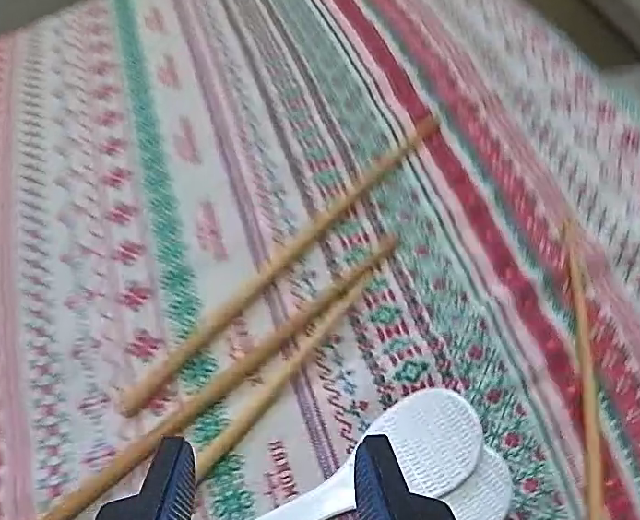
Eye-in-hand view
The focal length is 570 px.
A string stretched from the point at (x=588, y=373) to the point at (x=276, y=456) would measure 150 mm.
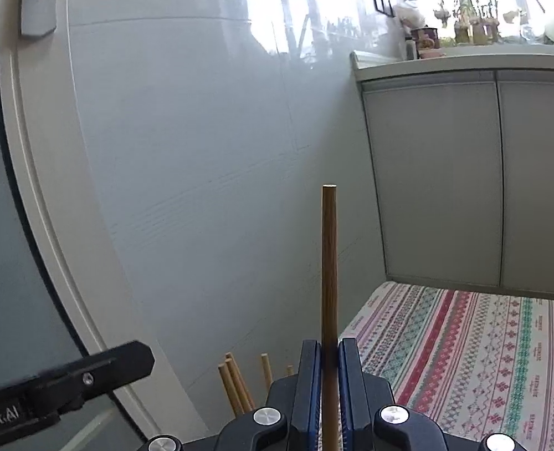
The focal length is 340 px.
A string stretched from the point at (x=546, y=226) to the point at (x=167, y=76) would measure 979 mm.
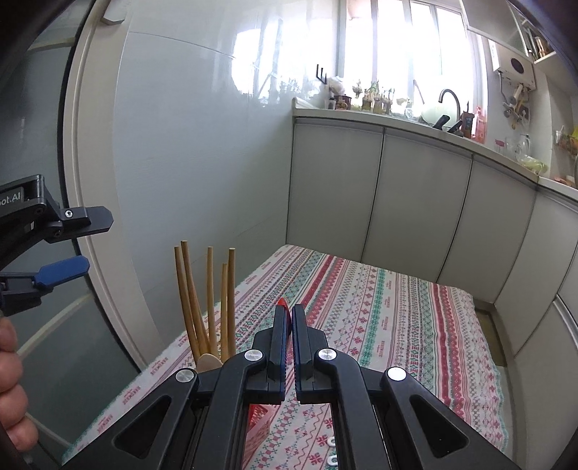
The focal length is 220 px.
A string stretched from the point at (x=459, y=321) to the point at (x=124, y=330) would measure 692 mm.
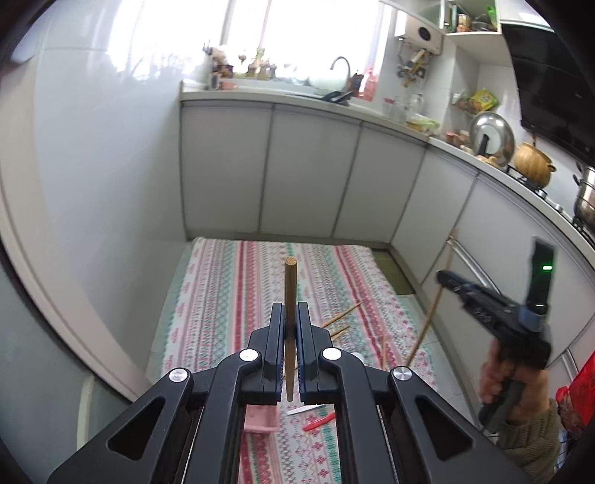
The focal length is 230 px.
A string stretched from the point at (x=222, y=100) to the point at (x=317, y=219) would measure 752 mm.
